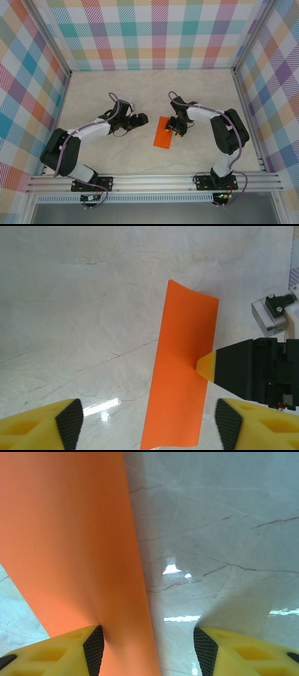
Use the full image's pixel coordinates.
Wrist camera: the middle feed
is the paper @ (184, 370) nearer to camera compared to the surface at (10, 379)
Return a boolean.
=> false
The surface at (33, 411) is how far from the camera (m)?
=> 0.074 m
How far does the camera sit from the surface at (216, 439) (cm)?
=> 31.2 cm
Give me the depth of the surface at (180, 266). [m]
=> 0.211 m
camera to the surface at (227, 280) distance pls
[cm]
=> 28.6 cm
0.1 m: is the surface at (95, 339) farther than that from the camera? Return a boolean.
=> true
